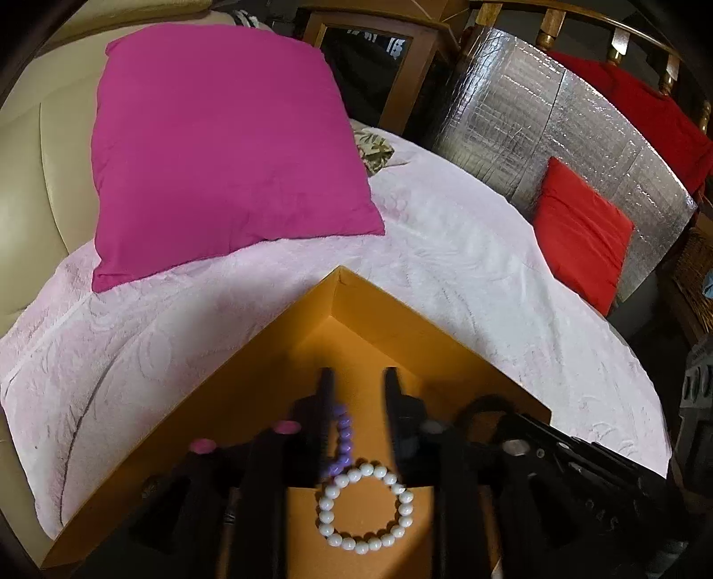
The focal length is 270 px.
The surface at (200, 365) is it farther from camera than the surface at (449, 131)? Write 1 for yes and 0 for no. 0
Check the photo: how much farther is the surface at (526, 130) than the surface at (316, 135) in metres? Approx. 0.329m.
Depth-wise, which is further back, the surface at (351, 289) or the surface at (534, 235)? The surface at (534, 235).
Please verify whether the lens is less than 0.6m from the surface at (410, 173). Write 1 for yes and 0 for no. 1
Based on this photo, what's the distance between the surface at (526, 130) and the surface at (200, 365) in metres? Approx. 1.011m.
I need the actual distance from the surface at (410, 173) to the surface at (316, 135), not the on-screen one. (Unit: metres) Approx. 0.230m.
